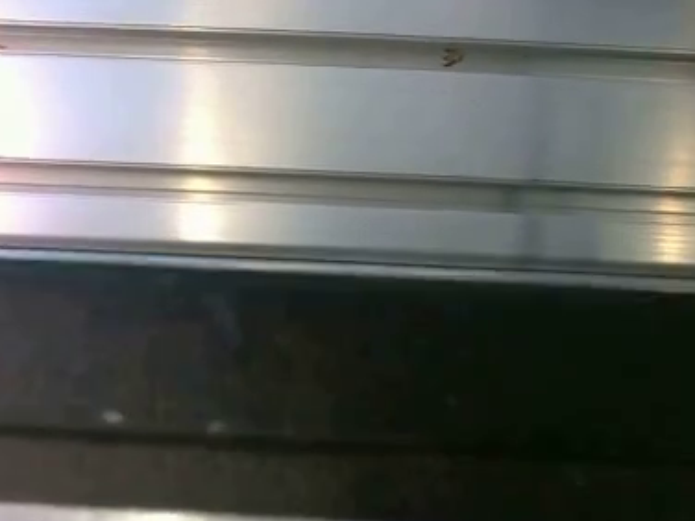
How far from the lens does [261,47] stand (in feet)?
0.720

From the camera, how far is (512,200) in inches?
8.53

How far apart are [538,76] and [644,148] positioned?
38 millimetres

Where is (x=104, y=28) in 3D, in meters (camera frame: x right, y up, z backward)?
(-0.071, 0.067, -0.221)

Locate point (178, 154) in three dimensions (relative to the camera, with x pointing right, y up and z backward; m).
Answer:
(-0.049, 0.031, -0.220)

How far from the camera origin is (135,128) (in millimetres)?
221

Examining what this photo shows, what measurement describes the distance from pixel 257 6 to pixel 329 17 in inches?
0.83

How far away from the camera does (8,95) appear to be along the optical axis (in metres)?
0.223

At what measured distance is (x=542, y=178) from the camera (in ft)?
0.706

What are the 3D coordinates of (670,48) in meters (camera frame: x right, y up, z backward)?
(0.094, 0.061, -0.213)

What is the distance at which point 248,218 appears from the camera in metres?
0.219

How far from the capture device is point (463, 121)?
217 millimetres

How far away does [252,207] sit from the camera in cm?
22.0

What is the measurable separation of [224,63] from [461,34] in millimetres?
69

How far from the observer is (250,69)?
220 mm

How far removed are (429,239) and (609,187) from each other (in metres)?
0.054

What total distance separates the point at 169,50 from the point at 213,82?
0.052 feet

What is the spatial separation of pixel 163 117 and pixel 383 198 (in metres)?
0.069
